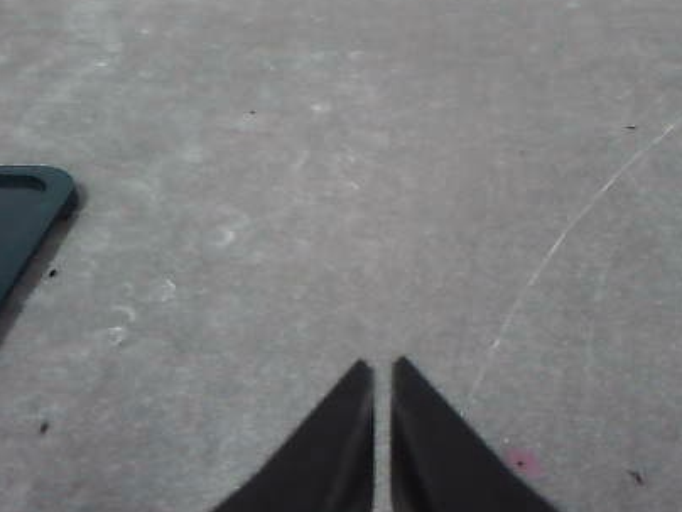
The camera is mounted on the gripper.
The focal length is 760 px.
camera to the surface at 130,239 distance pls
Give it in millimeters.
345 millimetres

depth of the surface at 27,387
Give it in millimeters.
277 millimetres

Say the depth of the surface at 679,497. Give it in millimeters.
237 millimetres

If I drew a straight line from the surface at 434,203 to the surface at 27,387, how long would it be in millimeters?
192 millimetres

